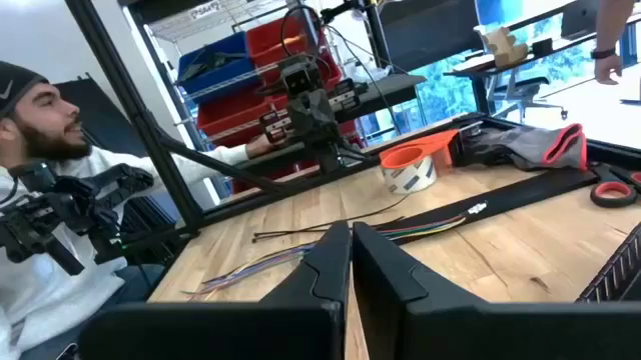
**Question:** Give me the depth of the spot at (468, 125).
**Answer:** Close to 72.5 centimetres.

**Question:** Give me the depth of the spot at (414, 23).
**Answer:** Close to 304.0 centimetres.

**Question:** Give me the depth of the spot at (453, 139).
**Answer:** Close to 59.2 centimetres.

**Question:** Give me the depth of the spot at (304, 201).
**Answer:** Close to 70.5 centimetres.

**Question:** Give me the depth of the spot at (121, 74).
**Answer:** Close to 68.5 centimetres.

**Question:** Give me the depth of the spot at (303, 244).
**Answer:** Close to 53.3 centimetres.

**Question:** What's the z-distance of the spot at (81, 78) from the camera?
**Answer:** I'd say 286.3 centimetres.

